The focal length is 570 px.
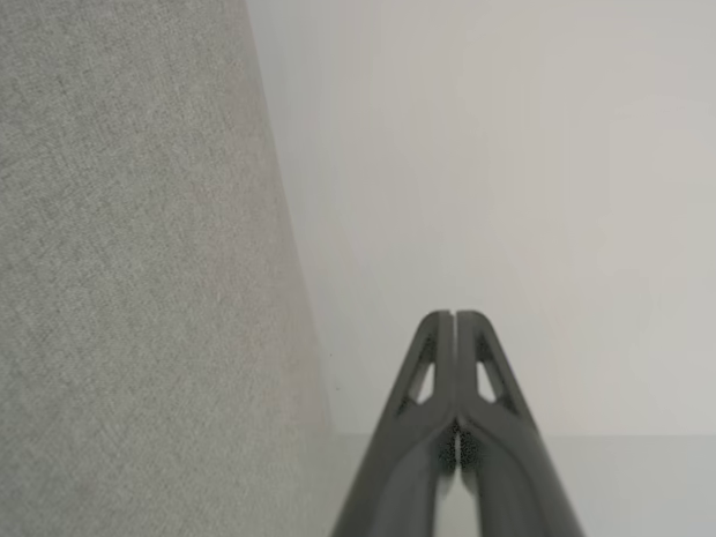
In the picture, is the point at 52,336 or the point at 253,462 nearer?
the point at 52,336

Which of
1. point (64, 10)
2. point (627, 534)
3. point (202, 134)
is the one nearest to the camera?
point (64, 10)

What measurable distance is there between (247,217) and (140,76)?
121 millimetres

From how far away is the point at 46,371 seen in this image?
0.652ft

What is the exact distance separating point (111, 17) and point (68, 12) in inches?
0.92

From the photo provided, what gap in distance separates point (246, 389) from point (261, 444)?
1.78 inches

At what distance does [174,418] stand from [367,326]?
0.463m

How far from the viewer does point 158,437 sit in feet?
0.850

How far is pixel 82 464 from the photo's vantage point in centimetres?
21.6

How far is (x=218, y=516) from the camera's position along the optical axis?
12.38 inches

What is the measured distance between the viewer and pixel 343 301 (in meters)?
0.710

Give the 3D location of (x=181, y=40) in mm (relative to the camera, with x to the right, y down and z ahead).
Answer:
(-81, -106, 274)

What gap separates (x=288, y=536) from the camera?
0.424 metres

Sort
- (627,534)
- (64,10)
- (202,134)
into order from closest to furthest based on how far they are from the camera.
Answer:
(64,10)
(202,134)
(627,534)

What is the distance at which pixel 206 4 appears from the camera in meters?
0.301

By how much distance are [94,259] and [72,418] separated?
5.4 centimetres

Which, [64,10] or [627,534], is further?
[627,534]

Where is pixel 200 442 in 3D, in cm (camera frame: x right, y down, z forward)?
(-7.3, 8.3, 29.3)

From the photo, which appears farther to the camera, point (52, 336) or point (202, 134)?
point (202, 134)

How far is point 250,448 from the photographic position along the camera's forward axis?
0.351 metres

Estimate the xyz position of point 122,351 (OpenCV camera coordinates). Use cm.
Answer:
(-8.7, 3.1, 23.4)

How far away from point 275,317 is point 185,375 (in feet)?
0.399

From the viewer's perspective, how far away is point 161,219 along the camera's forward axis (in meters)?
0.256
